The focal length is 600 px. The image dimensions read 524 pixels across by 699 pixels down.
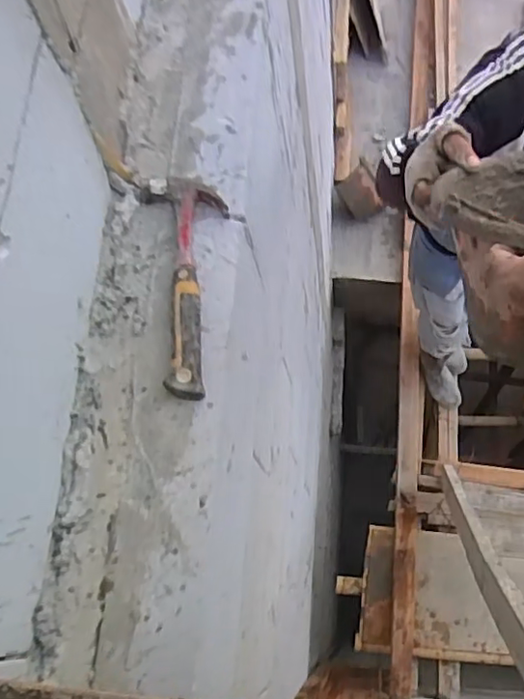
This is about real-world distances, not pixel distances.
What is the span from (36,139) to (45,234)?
8.3 centimetres

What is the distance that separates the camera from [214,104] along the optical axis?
0.868 meters

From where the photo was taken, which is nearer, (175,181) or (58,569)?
(58,569)

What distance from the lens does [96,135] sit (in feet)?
2.498

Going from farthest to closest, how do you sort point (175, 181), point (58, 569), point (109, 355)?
1. point (175, 181)
2. point (109, 355)
3. point (58, 569)

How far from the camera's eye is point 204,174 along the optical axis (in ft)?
2.717

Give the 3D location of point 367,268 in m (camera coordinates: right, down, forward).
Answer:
(0.482, -0.330, 2.654)

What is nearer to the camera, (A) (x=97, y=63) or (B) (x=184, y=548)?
(B) (x=184, y=548)

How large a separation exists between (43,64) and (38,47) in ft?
0.049

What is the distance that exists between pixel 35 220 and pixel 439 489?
1.843m

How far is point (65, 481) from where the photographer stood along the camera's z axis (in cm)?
65.5

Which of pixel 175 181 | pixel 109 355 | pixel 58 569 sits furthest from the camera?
pixel 175 181

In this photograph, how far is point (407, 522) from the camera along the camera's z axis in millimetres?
2017

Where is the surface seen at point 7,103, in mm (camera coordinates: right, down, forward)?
(-200, -195, 593)

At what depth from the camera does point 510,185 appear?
662 millimetres

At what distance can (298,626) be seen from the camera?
1638 mm

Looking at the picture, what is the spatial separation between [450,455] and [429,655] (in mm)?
744

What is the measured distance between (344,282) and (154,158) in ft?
6.438

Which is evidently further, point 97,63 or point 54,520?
point 97,63

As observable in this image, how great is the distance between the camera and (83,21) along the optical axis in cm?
73.9

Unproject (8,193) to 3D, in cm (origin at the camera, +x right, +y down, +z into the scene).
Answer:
(-20.2, -12.2, 58.6)

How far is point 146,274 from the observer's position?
77.6cm

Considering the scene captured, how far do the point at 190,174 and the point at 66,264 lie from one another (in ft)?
0.734
